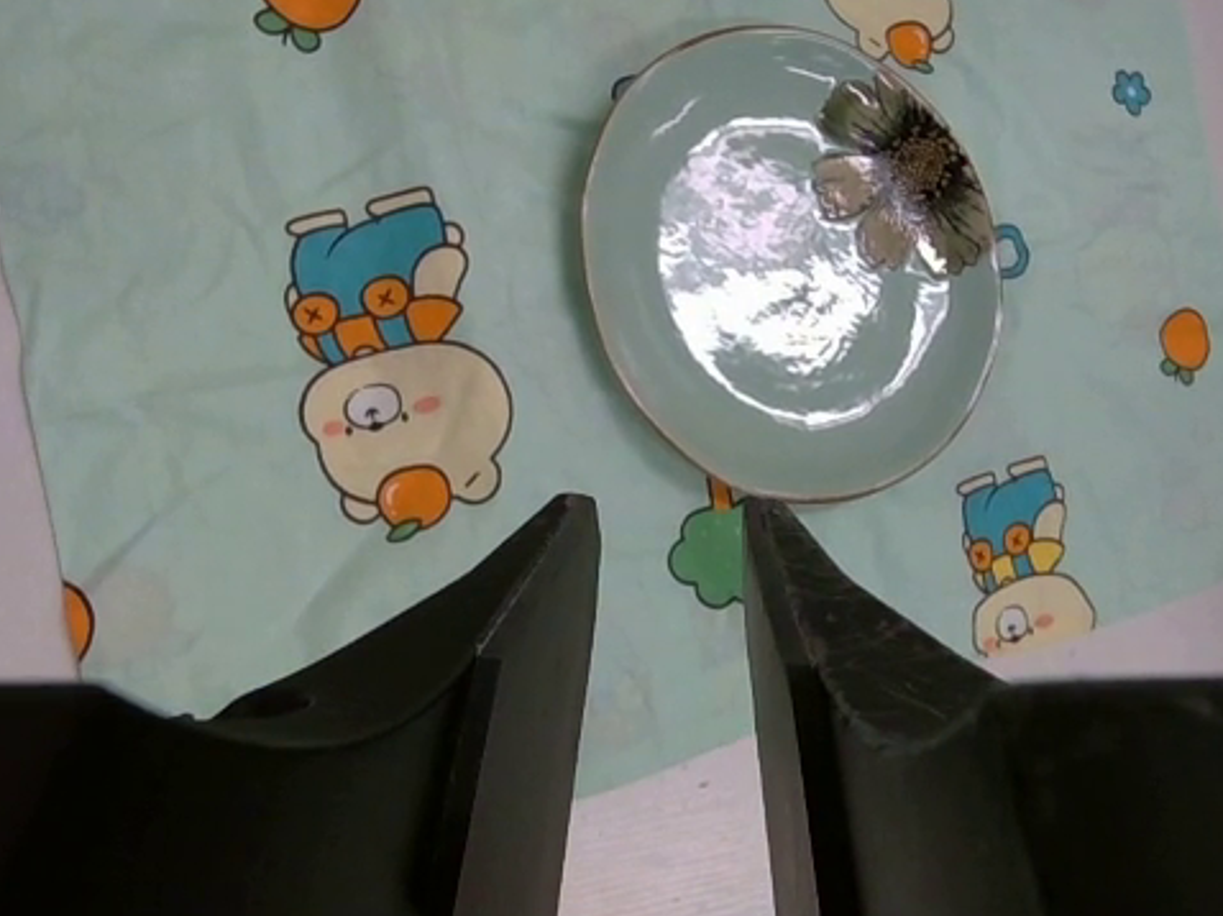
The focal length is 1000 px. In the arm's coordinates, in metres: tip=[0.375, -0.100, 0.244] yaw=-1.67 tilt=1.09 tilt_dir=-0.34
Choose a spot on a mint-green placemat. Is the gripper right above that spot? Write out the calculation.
Mint-green placemat: pixel (221, 47)
Where the gripper would land: (426, 539)
Error right in the image ≈ -0.076 m
Error up in the image ≈ 0.168 m
Image right, in the arm's axes = (cos(yaw), sin(yaw)) = (cos(-1.67), sin(-1.67)) = (-0.099, -0.995)
Image up, in the arm's axes = (-sin(yaw), cos(yaw)) = (0.995, -0.099)
Move = error right × image right + error up × image up = -0.076 × (-0.099, -0.995) + 0.168 × (0.995, -0.099) = (0.175, 0.059) m
New position = tip + move = (0.375, -0.100) + (0.175, 0.059) = (0.550, -0.041) m
Distance to move = √(0.175² + 0.059²) = 0.185 m
Lined up (within 0.02 m)? 0.185 ≥ 0.02, so no
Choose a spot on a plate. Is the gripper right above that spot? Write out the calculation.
Plate: pixel (807, 372)
Where the gripper would land: (426, 539)
Error right in the image ≈ 0.153 m
Error up in the image ≈ 0.070 m
Image right, in the arm's axes = (cos(yaw), sin(yaw)) = (cos(-1.67), sin(-1.67)) = (-0.099, -0.995)
Image up, in the arm's axes = (-sin(yaw), cos(yaw)) = (0.995, -0.099)
Move = error right × image right + error up × image up = 0.153 × (-0.099, -0.995) + 0.070 × (0.995, -0.099) = (0.055, -0.159) m
New position = tip + move = (0.375, -0.100) + (0.055, -0.159) = (0.430, -0.259) m
Distance to move = √(0.055² + (-0.159)²) = 0.168 m
Lined up (within 0.02 m)? 0.168 ≥ 0.02, so no
